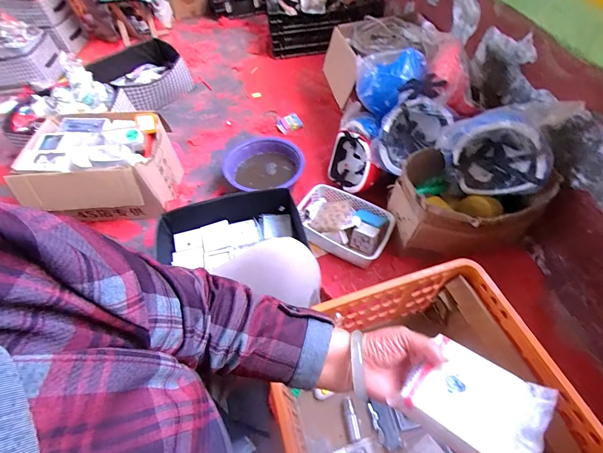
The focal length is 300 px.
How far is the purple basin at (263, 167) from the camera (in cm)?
115.4
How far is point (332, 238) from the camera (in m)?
0.942
